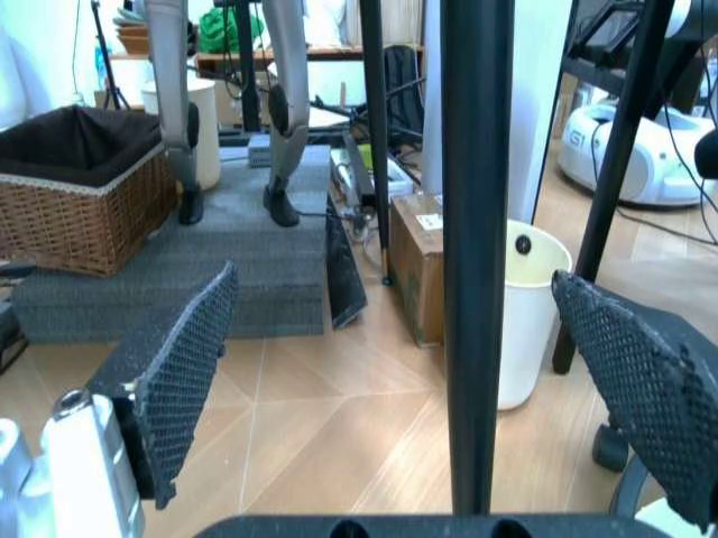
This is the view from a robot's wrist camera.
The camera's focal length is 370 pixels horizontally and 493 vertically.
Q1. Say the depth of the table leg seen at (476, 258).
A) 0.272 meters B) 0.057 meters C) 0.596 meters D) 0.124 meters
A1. A

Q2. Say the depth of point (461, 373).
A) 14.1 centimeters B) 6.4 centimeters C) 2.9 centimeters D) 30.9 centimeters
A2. D

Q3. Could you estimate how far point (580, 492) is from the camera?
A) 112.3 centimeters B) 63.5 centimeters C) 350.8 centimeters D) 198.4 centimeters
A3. B

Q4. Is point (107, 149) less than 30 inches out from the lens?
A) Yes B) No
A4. B

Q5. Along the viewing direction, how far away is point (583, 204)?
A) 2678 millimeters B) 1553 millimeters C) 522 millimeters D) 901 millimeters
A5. B

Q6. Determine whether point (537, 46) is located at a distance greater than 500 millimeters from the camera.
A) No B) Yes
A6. B

